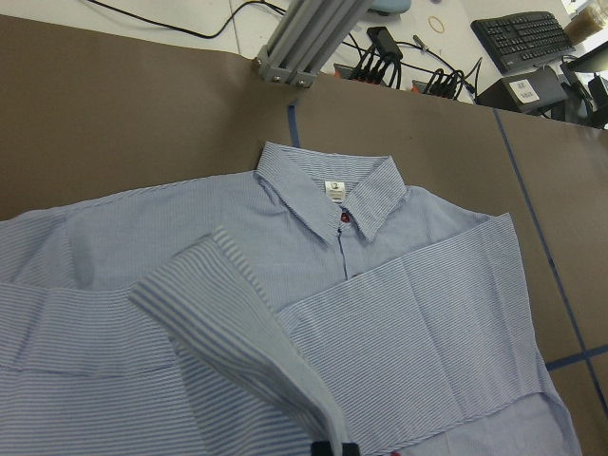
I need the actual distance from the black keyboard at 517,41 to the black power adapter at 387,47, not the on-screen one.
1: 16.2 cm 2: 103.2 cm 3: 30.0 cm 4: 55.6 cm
4: 55.6 cm
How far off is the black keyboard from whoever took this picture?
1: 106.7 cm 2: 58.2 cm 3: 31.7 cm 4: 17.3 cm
1: 106.7 cm
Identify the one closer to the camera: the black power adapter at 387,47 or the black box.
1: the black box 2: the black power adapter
2: the black power adapter
